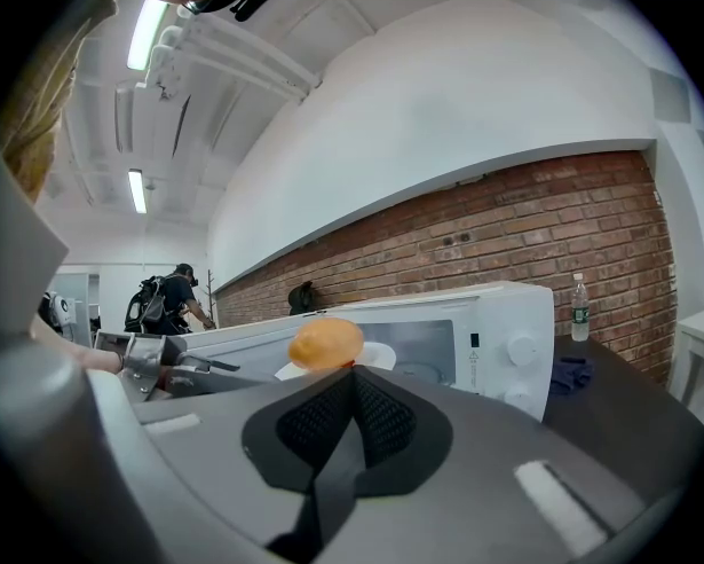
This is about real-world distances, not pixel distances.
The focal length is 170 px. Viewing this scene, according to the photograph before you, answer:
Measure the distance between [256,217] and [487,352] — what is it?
1847 mm

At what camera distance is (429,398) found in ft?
0.208

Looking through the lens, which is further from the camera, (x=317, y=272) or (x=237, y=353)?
(x=317, y=272)

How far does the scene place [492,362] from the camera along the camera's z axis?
0.621 ft

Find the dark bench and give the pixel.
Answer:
[638,410]

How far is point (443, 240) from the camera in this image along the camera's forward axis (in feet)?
2.194

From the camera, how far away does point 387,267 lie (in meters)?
0.836

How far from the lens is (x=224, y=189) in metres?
2.536

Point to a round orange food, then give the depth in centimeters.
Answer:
(325, 341), 18.9 centimeters

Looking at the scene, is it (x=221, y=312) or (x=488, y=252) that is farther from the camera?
(x=221, y=312)

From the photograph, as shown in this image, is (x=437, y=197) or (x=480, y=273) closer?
(x=480, y=273)

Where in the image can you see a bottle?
(579, 308)

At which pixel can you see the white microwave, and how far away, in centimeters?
(493, 326), 19.0 centimeters

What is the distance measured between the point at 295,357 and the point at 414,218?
0.756 metres

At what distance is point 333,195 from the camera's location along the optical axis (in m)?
0.866

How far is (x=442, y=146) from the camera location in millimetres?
518

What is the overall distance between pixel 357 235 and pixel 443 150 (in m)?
0.581

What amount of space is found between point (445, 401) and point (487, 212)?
0.771 m

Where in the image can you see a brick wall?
(506, 227)

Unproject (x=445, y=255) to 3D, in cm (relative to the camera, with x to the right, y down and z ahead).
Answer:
(39.3, -11.4, 66.5)

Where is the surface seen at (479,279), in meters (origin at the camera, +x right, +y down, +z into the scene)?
(0.499, -0.012, 0.585)

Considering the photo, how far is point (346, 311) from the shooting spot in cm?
36.7

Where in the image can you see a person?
[174,296]
